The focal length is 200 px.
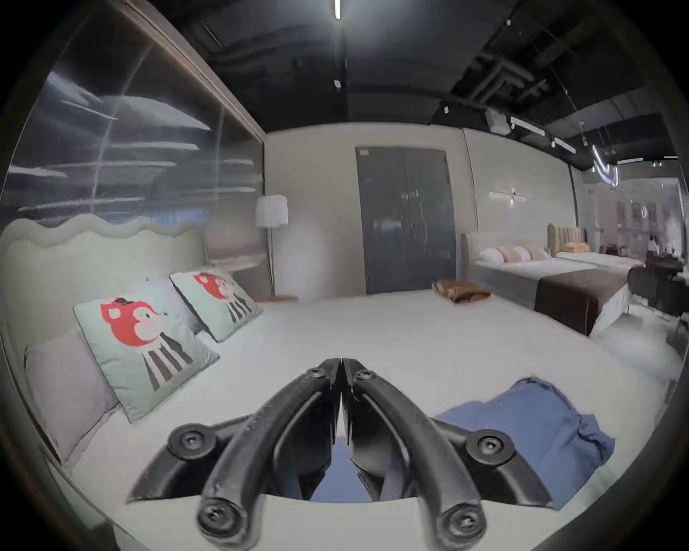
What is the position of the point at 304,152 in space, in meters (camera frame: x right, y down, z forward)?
(-0.612, -1.826, 2.668)

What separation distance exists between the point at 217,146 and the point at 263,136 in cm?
136.3

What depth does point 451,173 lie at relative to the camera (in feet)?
8.80

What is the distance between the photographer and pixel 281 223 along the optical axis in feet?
7.05

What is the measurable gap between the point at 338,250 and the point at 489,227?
8.328ft

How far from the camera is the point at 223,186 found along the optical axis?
167.1 cm

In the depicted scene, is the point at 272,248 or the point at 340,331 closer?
the point at 340,331

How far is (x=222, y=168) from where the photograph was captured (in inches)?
64.36

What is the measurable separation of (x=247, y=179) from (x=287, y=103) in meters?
1.69

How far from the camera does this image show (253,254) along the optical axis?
2.35 metres

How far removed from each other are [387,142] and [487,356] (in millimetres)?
3101

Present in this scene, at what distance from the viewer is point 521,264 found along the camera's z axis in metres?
2.01

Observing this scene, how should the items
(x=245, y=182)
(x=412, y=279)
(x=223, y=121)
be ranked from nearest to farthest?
1. (x=223, y=121)
2. (x=245, y=182)
3. (x=412, y=279)

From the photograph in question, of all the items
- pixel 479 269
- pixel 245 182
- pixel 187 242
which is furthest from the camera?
pixel 479 269

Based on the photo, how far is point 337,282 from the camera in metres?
2.94

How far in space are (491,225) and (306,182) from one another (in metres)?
3.04

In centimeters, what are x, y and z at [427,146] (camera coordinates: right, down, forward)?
(129.1, -202.1, 262.3)

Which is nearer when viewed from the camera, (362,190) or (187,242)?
(187,242)

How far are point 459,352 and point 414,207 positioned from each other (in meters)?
2.63

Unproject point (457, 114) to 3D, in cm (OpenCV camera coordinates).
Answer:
(199.3, -284.4, 250.6)

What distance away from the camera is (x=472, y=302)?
0.99 m

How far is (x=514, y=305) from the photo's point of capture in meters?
0.84

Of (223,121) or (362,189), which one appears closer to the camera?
(223,121)
